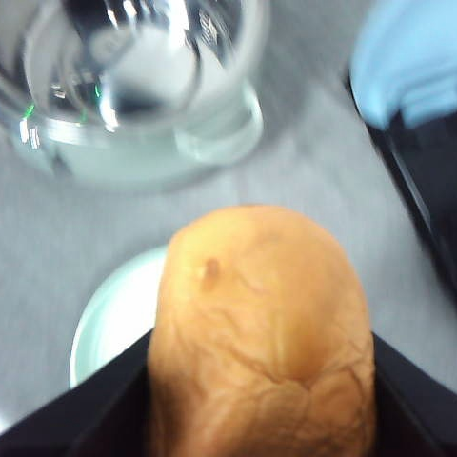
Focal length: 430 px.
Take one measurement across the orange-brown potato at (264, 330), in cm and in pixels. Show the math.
True size: about 4.8 cm
Endpoints: (152, 330), (369, 330)
Size in the image = 369 - 152 = 217 px
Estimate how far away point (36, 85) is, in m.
0.392
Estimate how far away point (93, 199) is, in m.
0.427
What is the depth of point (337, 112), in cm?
47.3
